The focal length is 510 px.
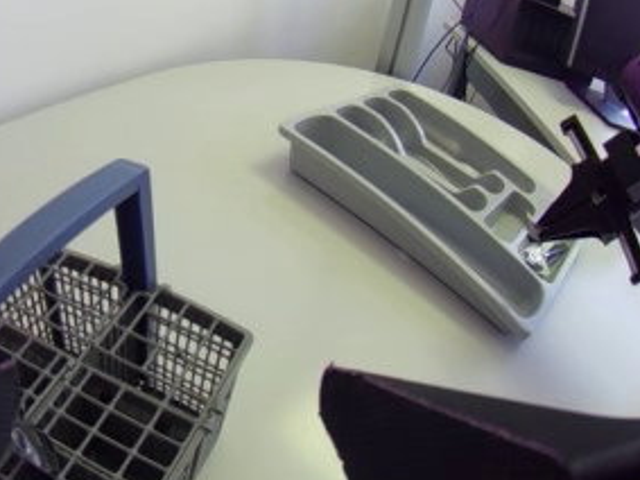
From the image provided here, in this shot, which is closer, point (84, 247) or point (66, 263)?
point (66, 263)

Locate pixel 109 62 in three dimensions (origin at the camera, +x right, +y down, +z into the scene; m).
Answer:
(-0.305, -0.275, 0.696)

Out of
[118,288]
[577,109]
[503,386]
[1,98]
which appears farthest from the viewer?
[577,109]

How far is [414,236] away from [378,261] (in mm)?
46

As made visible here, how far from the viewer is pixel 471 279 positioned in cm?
49.5

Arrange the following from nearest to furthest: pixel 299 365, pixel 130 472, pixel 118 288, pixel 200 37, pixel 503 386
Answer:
1. pixel 130 472
2. pixel 118 288
3. pixel 299 365
4. pixel 503 386
5. pixel 200 37

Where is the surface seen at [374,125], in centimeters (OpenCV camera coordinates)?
(7.7, -15.0, 67.4)

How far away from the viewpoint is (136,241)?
24.7 centimetres

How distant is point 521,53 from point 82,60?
1.086 meters

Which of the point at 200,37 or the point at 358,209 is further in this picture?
the point at 200,37

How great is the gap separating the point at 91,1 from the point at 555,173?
2.569 feet

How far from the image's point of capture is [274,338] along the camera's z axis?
428mm

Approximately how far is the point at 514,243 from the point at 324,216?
22.2cm

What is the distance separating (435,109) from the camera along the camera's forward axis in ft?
2.470

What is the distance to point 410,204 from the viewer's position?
1.977 ft

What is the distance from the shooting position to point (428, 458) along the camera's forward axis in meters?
0.075

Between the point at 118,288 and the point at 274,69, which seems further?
the point at 274,69

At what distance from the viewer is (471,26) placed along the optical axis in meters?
1.331

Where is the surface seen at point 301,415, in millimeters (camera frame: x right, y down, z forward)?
(-9, 133, 379)

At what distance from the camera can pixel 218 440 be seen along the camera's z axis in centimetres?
34.5

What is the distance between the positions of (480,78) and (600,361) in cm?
98.9

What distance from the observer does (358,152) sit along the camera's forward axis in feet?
2.053

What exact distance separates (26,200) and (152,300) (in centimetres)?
30.4
